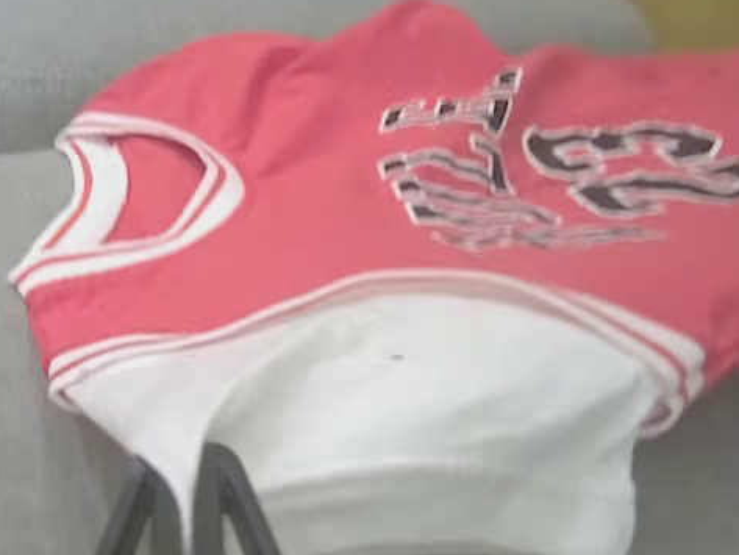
### How far back from the lens is pixel (556, 11)? Give it in millimetres.
approx. 633 mm

### Calculate the distance from pixel (463, 507) to pixel (599, 182). Give it in millimetres.
approx. 199 mm

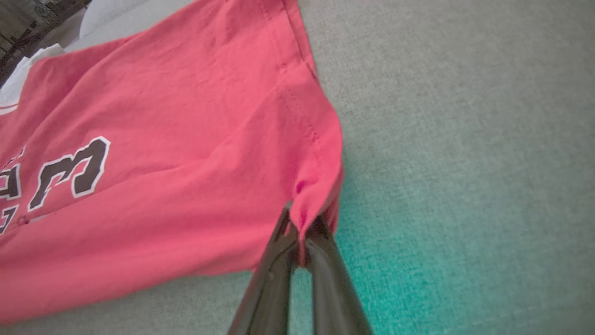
### How far back from the lens is pixel (279, 163)? Give it in millimetres.
approx. 114 mm

### Calculate the distance from pixel (279, 163) to pixel (353, 272). Give it in millimetres.
approx. 63 mm

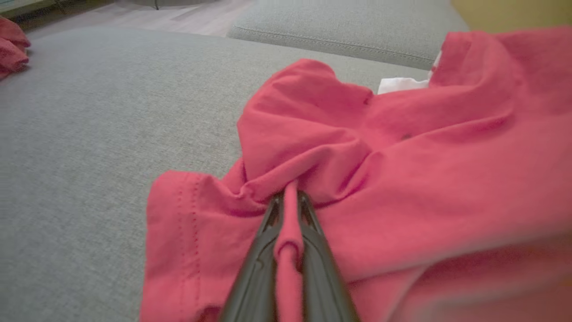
### How far back from the lens is pixel (83, 20)? Give it in millimetres.
approx. 1559 mm

### Calculate the distance from pixel (83, 20) to pixel (187, 25). Give it in millimetres.
approx. 930 mm

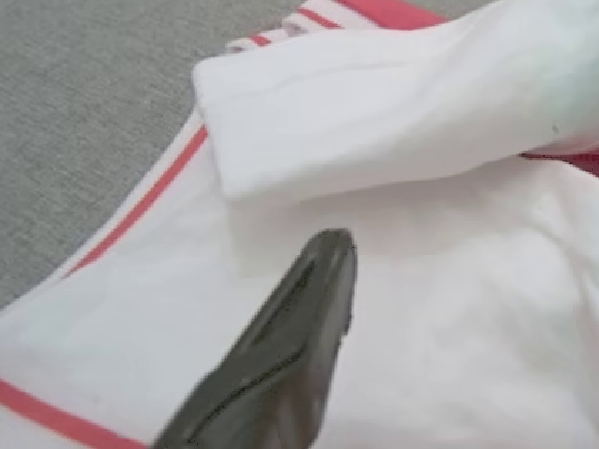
### How far back from the lens is pixel (159, 235)? Give it in millimetres.
approx. 174 mm

### Calculate the distance from pixel (159, 235) to pixel (117, 351). Give it in millimetres.
approx. 28 mm

